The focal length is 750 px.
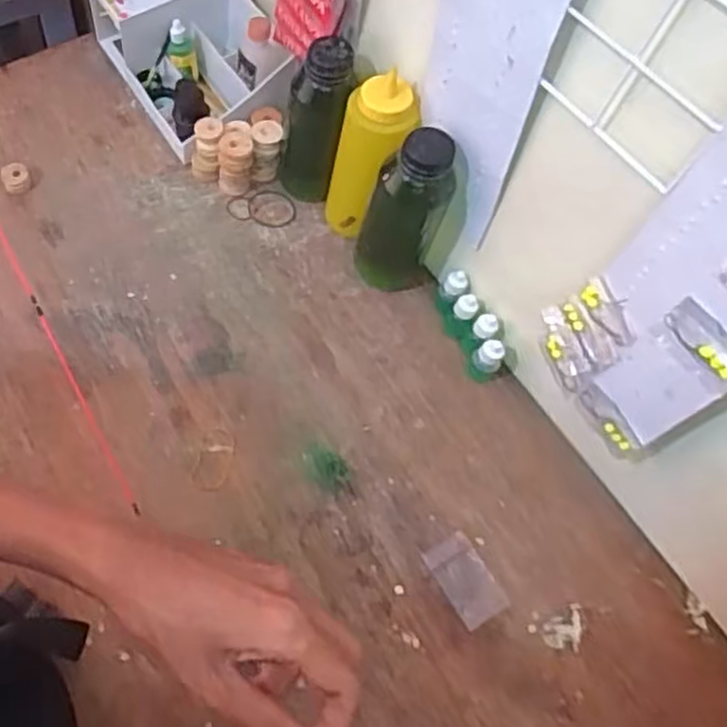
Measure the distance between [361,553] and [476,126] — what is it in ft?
1.137

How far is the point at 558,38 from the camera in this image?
1.557 ft

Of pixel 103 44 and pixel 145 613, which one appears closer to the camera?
pixel 145 613

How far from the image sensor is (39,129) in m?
0.762

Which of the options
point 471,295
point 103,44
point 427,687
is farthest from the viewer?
point 103,44

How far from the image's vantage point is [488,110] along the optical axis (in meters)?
0.560

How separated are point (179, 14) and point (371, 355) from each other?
42.0 cm

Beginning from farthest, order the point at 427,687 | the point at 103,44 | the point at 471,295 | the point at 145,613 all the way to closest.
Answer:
the point at 103,44 > the point at 471,295 > the point at 427,687 > the point at 145,613

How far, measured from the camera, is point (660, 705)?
2.168 feet

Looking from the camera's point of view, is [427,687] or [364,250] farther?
[364,250]

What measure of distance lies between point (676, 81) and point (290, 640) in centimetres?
35.2

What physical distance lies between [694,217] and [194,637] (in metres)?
0.346

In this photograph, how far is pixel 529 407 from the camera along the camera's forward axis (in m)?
0.737

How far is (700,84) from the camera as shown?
16.96 inches

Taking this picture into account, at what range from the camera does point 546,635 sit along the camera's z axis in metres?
0.662

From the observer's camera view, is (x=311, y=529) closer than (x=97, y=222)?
Yes

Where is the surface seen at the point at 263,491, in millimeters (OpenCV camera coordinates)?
(-90, 100, 660)

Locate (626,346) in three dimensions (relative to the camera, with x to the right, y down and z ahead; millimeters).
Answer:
(163, -20, 560)

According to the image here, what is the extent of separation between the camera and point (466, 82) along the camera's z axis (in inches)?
22.16

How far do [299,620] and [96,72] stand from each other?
2.188 feet

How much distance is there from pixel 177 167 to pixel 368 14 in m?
0.268

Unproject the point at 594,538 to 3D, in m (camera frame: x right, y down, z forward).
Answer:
(0.167, 0.124, 0.701)

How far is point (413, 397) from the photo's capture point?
28.44 inches
